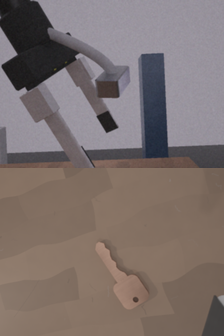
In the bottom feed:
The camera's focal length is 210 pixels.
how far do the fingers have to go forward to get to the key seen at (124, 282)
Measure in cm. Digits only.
5.6
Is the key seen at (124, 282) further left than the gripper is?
No
